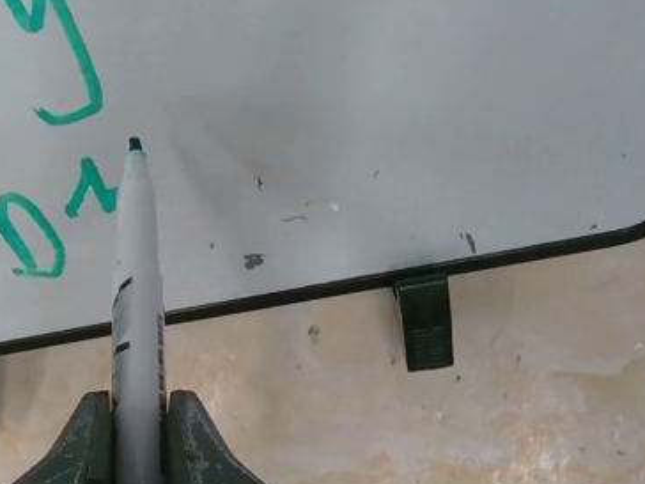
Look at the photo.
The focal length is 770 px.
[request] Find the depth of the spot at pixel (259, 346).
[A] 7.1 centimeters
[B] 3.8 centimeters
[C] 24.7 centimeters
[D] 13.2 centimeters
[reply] C
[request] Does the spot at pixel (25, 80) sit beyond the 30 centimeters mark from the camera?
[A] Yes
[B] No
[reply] B
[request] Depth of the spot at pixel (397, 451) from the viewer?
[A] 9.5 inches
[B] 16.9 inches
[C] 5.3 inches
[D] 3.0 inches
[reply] A
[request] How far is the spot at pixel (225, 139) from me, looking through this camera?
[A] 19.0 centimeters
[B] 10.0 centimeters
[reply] A
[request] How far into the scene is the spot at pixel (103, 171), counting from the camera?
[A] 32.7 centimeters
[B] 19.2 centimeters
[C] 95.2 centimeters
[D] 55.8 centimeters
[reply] B
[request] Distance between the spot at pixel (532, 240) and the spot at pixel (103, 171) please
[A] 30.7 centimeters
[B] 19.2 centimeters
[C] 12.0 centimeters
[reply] C
